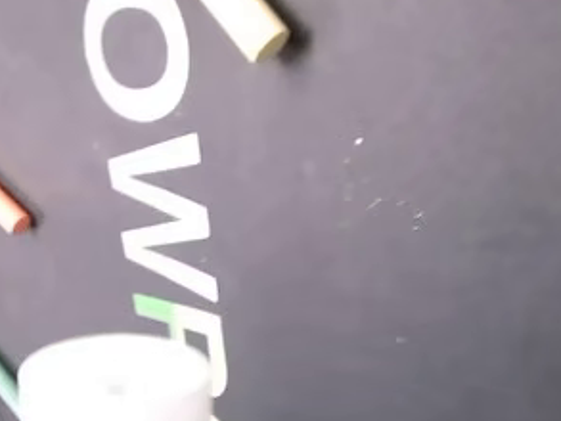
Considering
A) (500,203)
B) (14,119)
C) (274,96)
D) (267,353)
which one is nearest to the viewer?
(500,203)

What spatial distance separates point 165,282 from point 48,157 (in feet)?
0.202

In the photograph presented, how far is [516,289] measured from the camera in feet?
0.478

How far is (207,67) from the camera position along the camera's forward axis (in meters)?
0.172

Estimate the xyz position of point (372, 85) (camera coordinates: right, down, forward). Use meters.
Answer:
(0.018, -0.026, 0.150)

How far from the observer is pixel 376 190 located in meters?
0.156

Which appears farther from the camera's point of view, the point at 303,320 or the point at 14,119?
the point at 14,119

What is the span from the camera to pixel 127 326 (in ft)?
0.746

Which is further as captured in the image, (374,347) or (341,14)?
(374,347)

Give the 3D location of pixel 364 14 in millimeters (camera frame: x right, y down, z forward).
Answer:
(16, -39, 146)

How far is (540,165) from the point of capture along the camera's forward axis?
0.446 ft

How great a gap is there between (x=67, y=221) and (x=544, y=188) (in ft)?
0.498

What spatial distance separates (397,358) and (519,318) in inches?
1.22

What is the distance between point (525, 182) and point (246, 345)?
9.0cm

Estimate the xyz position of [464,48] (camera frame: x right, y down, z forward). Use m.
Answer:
(0.033, -0.029, 0.138)

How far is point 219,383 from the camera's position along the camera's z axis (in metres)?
0.208

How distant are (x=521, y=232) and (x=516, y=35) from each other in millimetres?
36

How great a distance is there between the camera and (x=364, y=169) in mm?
156

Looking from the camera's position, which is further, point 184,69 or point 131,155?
point 131,155

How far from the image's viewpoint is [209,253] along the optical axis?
0.192 metres

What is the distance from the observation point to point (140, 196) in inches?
7.92

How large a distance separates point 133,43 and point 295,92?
5.3 centimetres

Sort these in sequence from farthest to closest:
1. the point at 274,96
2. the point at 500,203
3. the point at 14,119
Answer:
the point at 14,119
the point at 274,96
the point at 500,203
